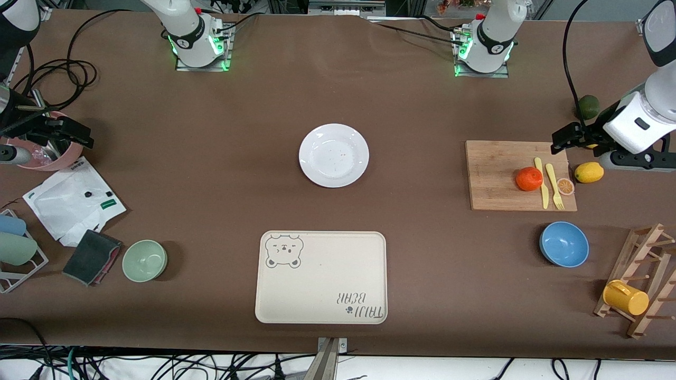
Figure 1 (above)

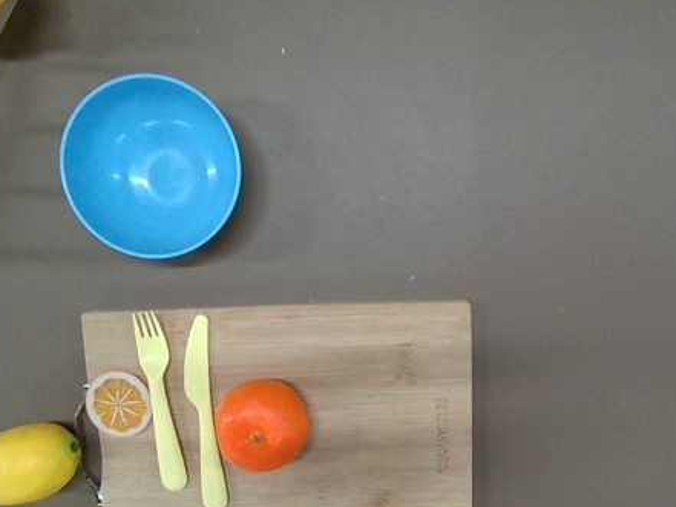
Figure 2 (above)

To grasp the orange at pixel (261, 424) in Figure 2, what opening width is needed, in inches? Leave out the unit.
3
